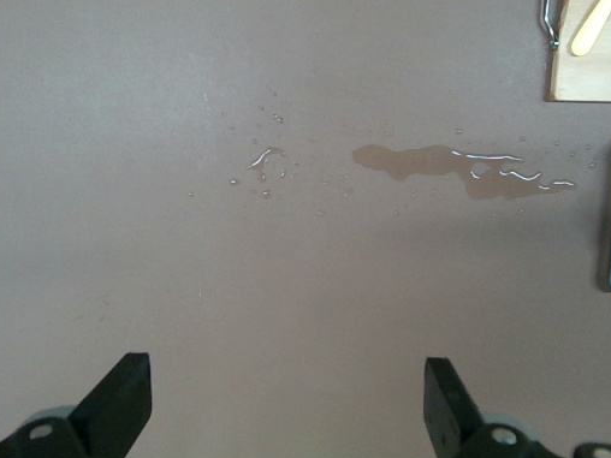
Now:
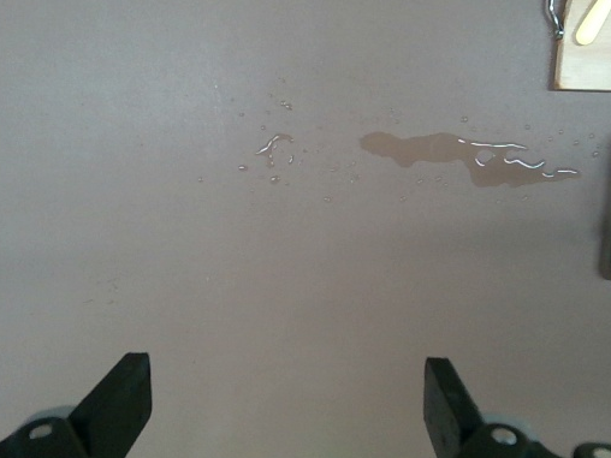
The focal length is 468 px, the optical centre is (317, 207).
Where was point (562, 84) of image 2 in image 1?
[557, 96]
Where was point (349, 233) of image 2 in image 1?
[343, 247]
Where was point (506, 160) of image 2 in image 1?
[502, 172]
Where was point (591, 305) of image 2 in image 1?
[588, 318]
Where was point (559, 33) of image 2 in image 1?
[555, 43]
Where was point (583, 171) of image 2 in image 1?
[580, 183]
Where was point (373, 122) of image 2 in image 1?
[366, 134]
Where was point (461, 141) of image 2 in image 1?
[456, 153]
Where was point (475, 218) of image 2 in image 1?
[471, 231]
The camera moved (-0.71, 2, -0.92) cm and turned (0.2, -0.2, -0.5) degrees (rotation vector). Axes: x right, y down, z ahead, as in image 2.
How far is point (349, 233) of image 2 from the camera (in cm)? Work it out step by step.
Match in image 1: (343, 247)
Lens distortion: small
Corrected for the turn = (343, 247) rotated by (-0.2, 0.2, 0.5) degrees = (344, 249)
Parallax in y = 249 - 233 = 16 px
Pixels from centre = 249 - 207 = 42 px
Depth = (focal length · move down - pixels from centre · move ahead) / parallax = (468 · 2 - 42 · (-0.92)) / 16 = (936 - (-38.64)) / 16 = 974.64 / 16 = 60.9 cm
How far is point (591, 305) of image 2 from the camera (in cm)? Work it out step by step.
Match in image 1: (588, 318)
Lens distortion: small
Corrected for the turn = (588, 318) rotated by (-0.2, 0.2, 0.5) degrees = (589, 322)
Parallax in y = 322 - 305 = 17 px
Pixels from centre = 322 - 207 = 115 px
Depth = (focal length · move down - pixels from centre · move ahead) / parallax = (468 · 2 - 115 · (-0.92)) / 17 = (936 - (-105.8)) / 17 = 1041.8 / 17 = 61.3 cm
